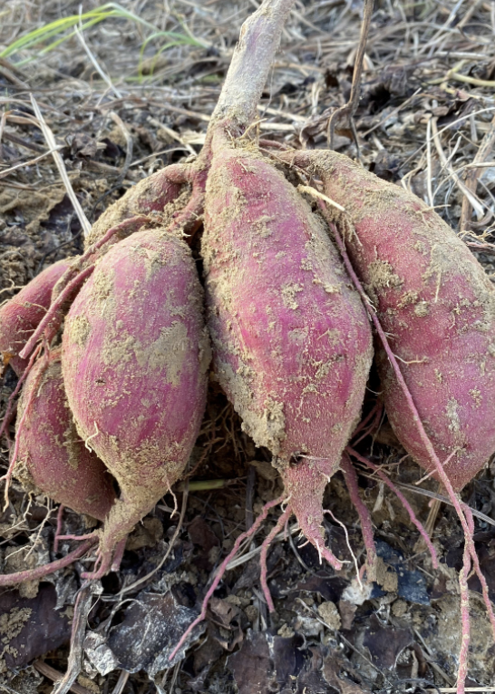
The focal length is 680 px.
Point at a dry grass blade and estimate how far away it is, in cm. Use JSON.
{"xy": [60, 167], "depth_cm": 37.8}
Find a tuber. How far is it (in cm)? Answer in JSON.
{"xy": [282, 326], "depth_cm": 25.1}
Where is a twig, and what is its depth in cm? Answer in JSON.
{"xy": [168, 549], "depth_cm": 29.8}
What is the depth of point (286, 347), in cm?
25.0
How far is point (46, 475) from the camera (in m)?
0.278
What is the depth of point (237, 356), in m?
0.263
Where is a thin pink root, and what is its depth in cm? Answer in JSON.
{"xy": [420, 428], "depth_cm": 25.7}
